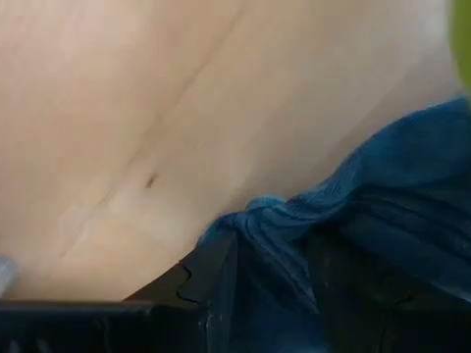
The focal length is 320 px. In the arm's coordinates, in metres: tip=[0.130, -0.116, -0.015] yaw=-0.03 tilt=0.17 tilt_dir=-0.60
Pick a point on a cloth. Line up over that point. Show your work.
Cloth: at (274, 257)
Going straight down, the gripper lands at: (261, 234)
Gap right in the image ~ 0.002 m
Gap up in the image ~ -0.003 m
Image right, in the arm's axes = (cos(yaw), sin(yaw)) = (cos(-0.03), sin(-0.03)) = (1.000, -0.030)
Image up, in the arm's axes = (-sin(yaw), cos(yaw)) = (0.030, 1.000)
Move = gap right * image right + gap up * image up = 0.002 * (1.000, -0.030) + (-0.003) * (0.030, 1.000) = (0.002, -0.003) m
Goal = tip + move = (0.130, -0.116) + (0.002, -0.003) = (0.132, -0.119) m
Distance to move = sqrt(0.002**2 + (-0.003)**2) = 0.004 m
Lined up already (within 0.02 m)? 0.004 < 0.02, so yes
